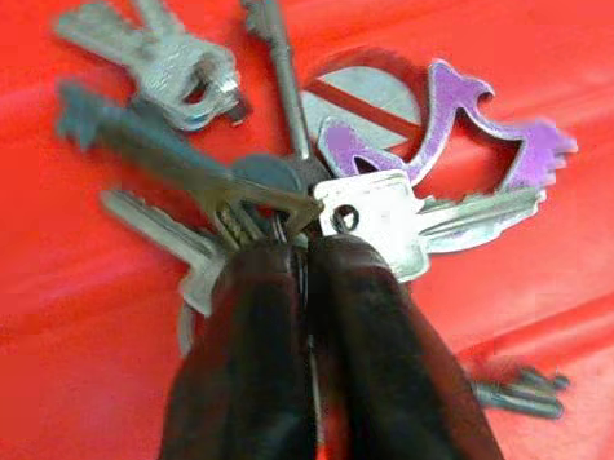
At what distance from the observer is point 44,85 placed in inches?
4.54

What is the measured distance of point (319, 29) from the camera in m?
0.124

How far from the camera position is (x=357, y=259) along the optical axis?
0.080 metres

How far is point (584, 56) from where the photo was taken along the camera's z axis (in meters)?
0.135

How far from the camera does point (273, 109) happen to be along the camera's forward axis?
0.393 feet

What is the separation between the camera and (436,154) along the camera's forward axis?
122 mm

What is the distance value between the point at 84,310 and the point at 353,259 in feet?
0.228

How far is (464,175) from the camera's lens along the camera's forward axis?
5.00 inches

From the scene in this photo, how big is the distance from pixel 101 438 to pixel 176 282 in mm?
41

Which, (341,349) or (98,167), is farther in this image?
(98,167)

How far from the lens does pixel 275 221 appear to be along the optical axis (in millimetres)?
110

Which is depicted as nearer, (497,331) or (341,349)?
(341,349)

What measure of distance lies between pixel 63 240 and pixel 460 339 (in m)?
0.096

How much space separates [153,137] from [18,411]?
0.070 metres

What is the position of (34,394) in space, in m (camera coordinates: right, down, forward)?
(-0.063, 0.038, 0.115)

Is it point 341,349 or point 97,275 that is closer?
point 341,349

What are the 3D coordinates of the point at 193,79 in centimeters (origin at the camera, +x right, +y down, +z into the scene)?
(-2.5, -3.2, 11.2)
